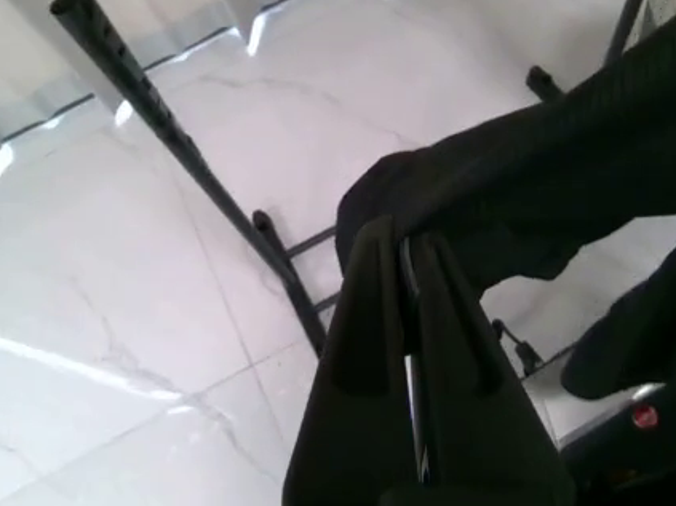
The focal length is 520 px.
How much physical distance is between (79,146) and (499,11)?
113.8 centimetres

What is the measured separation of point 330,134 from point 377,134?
11.6 centimetres

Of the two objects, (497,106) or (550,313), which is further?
(497,106)

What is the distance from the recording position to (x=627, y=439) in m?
0.679

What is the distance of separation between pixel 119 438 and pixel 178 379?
6.24 inches

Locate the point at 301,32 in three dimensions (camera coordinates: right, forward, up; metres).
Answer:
(-0.098, 1.384, 0.591)

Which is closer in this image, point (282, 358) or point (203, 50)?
point (282, 358)

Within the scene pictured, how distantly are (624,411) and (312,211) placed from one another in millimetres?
734

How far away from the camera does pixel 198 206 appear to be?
4.058 feet

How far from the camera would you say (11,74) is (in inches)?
47.31

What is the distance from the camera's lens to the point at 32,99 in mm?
1284

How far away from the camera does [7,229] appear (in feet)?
4.234

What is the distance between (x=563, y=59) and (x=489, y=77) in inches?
7.11

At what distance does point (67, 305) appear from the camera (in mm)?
1185

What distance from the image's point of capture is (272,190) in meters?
1.223

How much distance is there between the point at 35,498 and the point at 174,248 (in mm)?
568

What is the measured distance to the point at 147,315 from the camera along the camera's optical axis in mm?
1146

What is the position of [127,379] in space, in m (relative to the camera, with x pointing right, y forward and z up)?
(-0.439, 1.093, -0.263)

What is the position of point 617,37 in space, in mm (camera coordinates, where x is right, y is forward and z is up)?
(484, 875, 374)

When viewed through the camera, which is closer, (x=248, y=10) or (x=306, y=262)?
(x=306, y=262)

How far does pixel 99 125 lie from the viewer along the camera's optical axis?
1364mm
